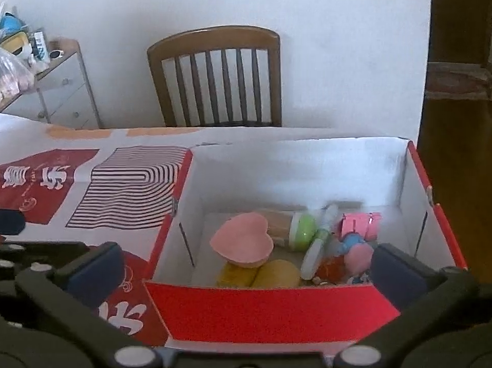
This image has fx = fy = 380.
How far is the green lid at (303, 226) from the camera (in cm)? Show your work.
Actual size ≈ 4.7 cm
Edges: (297, 251), (307, 212)
Size in pixels = √((307 − 297)² + (251 − 212)²) = 40 px
Distance from the camera = focal length × actual size ÷ size in pixels = 380 × 4.7 ÷ 40 = 44.6 cm
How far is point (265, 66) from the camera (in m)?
1.29
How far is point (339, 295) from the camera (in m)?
0.29
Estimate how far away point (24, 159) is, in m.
0.70
